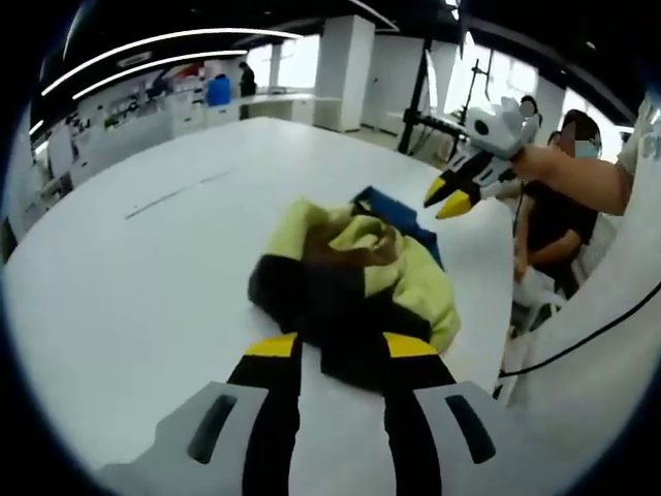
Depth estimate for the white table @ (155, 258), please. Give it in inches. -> Roughly 8.5 inches.
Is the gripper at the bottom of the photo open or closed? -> It is open, with a gap between its two yellow-tipped jaws.
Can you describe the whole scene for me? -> This is a fisheye view of a large white table in a bright indoor room with strip lights on a dark ceiling. A crumpled piece of yellow-green, black and blue fabric lies on the table in front of a gripper with yellow tips, and another similar gripper is held out near it by an arm at the right. People are by the right side of the table, and there are counters and windows in the background.
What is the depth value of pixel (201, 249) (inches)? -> Roughly 9.5 inches.
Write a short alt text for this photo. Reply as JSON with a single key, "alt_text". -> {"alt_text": "Wide-angle view from a gripper above a crumpled yellow-green and black cloth on a white table, with a second gripper and people nearby."}
